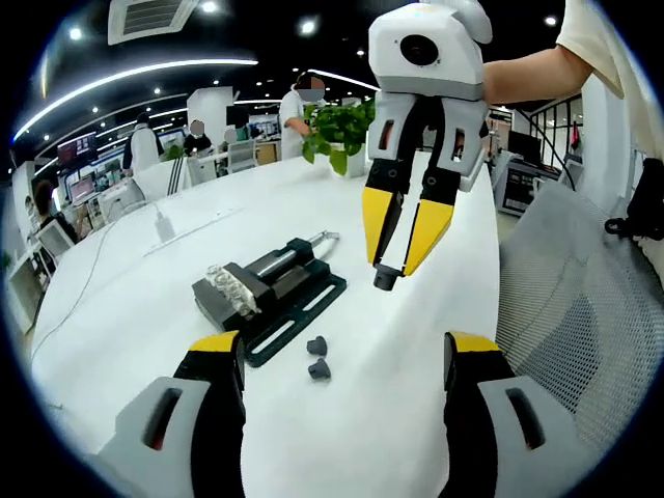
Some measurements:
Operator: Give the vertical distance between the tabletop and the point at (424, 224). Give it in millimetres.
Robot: It's 126 mm up.
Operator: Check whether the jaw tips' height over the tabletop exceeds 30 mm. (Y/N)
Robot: Y.
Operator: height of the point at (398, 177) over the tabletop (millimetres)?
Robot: Its height is 147 mm.
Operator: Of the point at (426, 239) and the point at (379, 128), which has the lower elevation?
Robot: The point at (426, 239) is lower.
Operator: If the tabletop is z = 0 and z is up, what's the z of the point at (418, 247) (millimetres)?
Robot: Its height is 114 mm.
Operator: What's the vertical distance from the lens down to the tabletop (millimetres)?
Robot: The camera is at 177 mm.
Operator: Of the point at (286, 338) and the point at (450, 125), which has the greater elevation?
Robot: It's the point at (450, 125).
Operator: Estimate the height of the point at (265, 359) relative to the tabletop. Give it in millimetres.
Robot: Its height is 0 mm.
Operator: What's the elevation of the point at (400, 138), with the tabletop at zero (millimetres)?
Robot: Its height is 171 mm.
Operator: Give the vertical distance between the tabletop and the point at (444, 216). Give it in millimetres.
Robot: It's 132 mm up.
